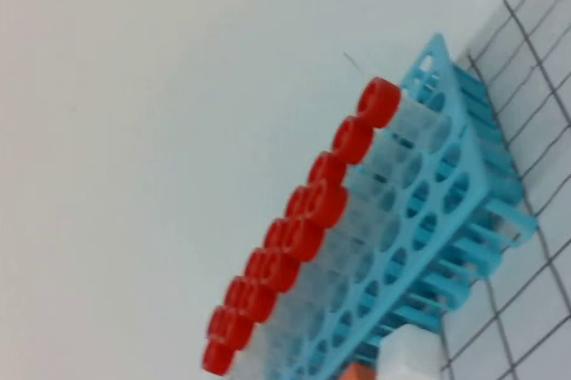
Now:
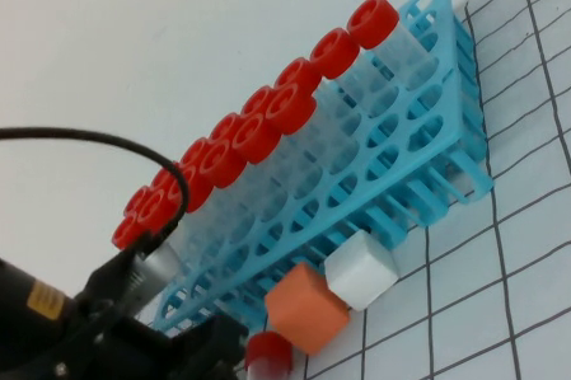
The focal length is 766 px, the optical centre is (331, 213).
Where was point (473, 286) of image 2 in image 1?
[545, 328]
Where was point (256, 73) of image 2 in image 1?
[292, 168]
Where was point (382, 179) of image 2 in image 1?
[428, 247]
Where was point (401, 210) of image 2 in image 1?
[456, 269]
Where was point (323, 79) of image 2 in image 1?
[349, 166]
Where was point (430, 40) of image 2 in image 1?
[439, 100]
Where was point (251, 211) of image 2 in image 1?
[319, 305]
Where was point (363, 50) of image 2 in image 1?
[377, 130]
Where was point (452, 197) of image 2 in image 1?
[501, 244]
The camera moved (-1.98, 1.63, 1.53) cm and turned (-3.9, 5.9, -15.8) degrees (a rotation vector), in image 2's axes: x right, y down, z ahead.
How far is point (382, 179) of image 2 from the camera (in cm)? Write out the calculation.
In image 1: (428, 247)
Lens distortion: small
Corrected for the turn = (428, 247) rotated by (3.9, -5.9, 15.8) degrees = (344, 210)
Parallax in x = 344 - 382 = -38 px
Pixels from centre = 344 - 331 = 13 px
Depth = (focal length × move right - pixels from centre × move ahead) / parallax = (766 × (-1.98) - 13 × 1.53) / (-38) = (-1516.68 - 19.89) / (-38) = -1536.57 / (-38) = 40.4 cm
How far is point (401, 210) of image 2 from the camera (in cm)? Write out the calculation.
In image 1: (456, 269)
Lens distortion: small
Corrected for the turn = (456, 269) rotated by (3.9, -5.9, 15.8) degrees = (364, 238)
Parallax in x = 364 - 401 = -37 px
Pixels from centre = 364 - 331 = 33 px
Depth = (focal length × move right - pixels from centre × move ahead) / parallax = (766 × (-1.98) - 33 × 1.53) / (-37) = (-1516.68 - 50.49) / (-37) = -1567.17 / (-37) = 42.4 cm
